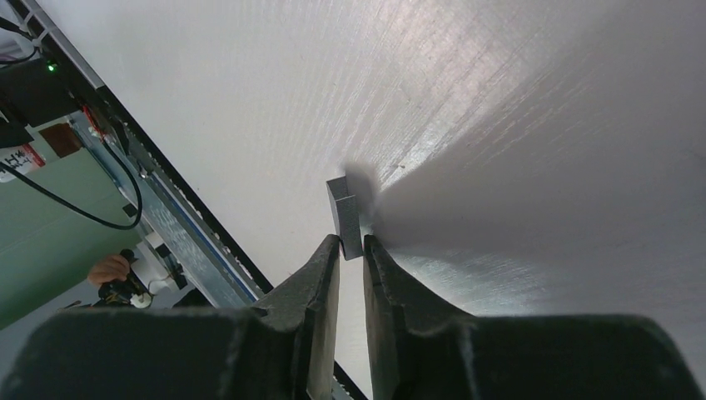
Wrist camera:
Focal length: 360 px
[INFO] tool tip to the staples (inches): 0.7
